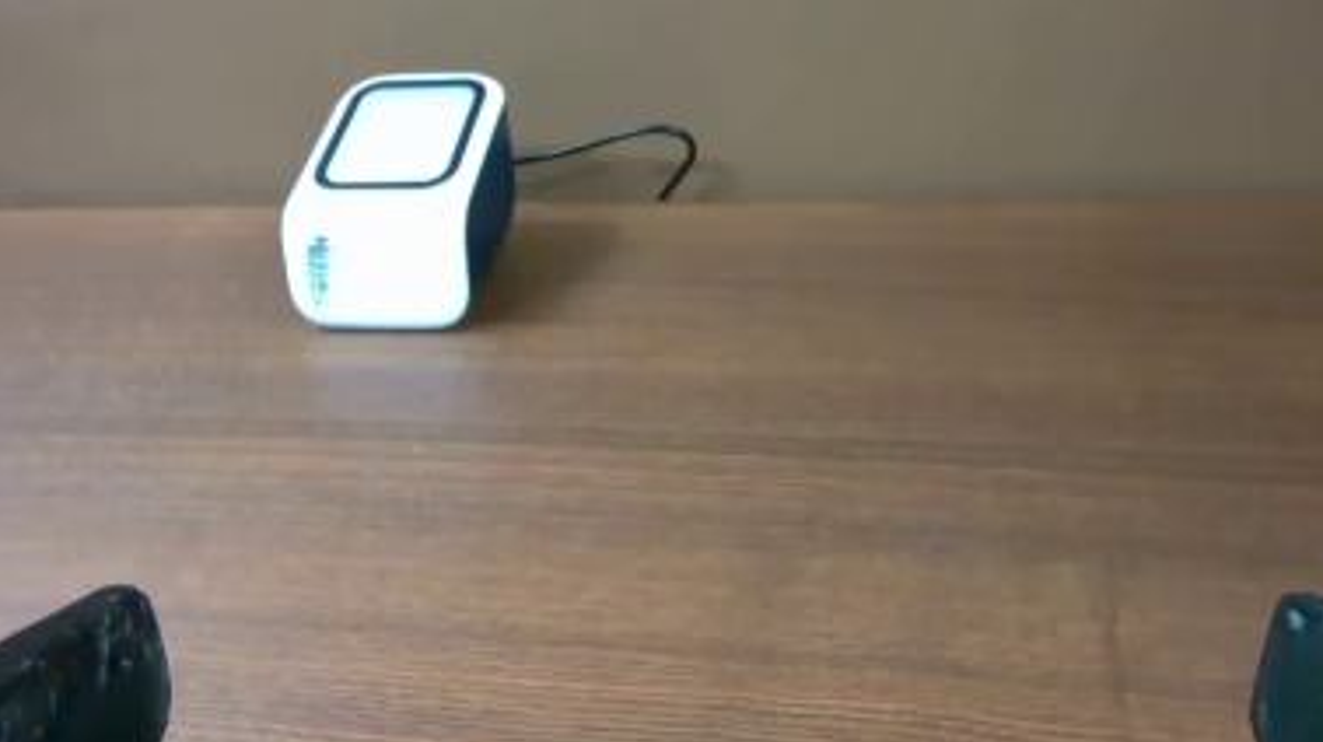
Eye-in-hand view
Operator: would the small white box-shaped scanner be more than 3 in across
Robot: yes
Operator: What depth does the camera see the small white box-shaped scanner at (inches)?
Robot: 20.2
